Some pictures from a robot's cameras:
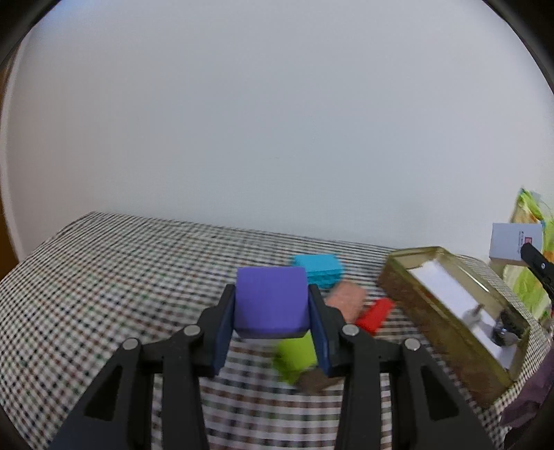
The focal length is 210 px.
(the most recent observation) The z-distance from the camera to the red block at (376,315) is 182 mm.
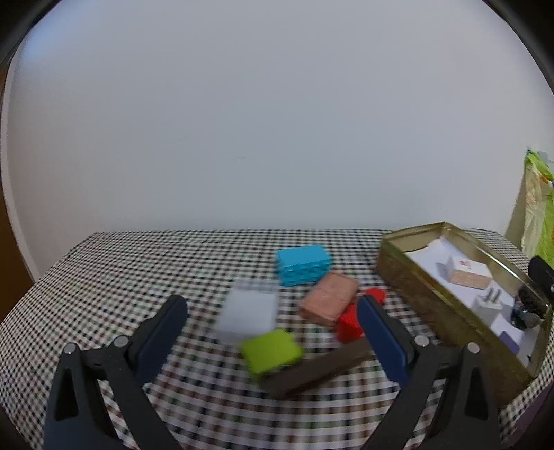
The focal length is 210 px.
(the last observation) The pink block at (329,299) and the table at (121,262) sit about 346 mm from each other.
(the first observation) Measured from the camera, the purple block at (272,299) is 110 mm away.
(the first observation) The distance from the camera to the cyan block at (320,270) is 258 mm.
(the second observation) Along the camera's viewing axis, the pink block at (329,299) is 209 mm out.
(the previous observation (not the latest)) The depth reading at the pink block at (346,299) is 229 mm.
